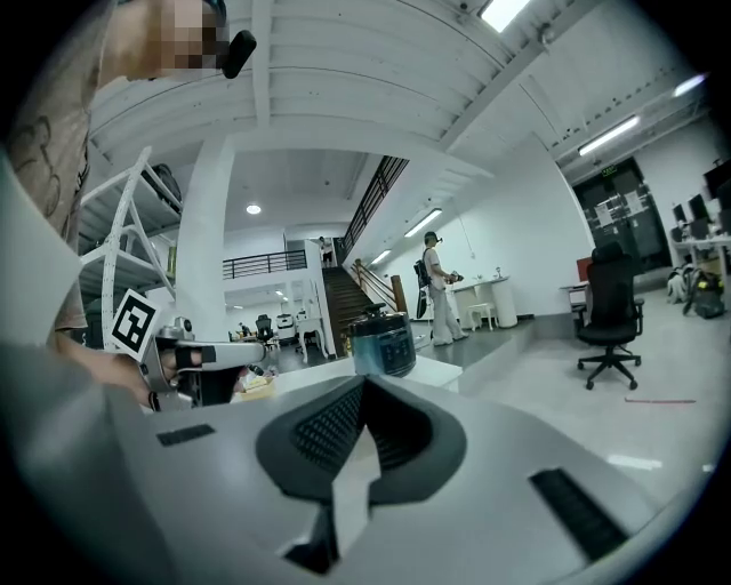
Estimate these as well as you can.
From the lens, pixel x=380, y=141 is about 144 cm away.
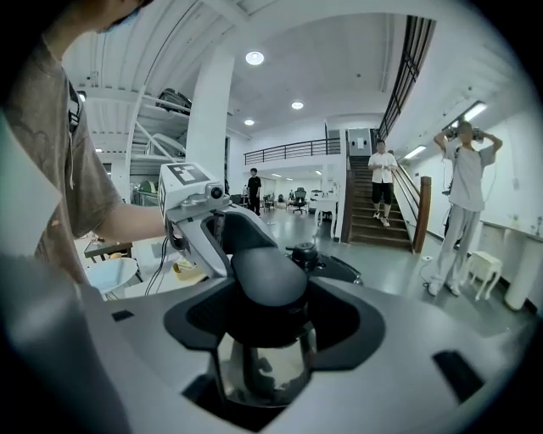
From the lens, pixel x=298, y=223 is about 364 cm away.
